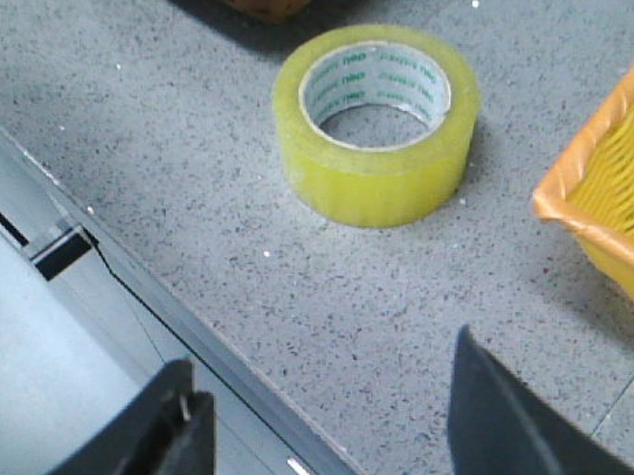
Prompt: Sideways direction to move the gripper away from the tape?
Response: left

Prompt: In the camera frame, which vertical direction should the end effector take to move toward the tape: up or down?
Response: up

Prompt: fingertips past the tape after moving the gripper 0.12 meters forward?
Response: no

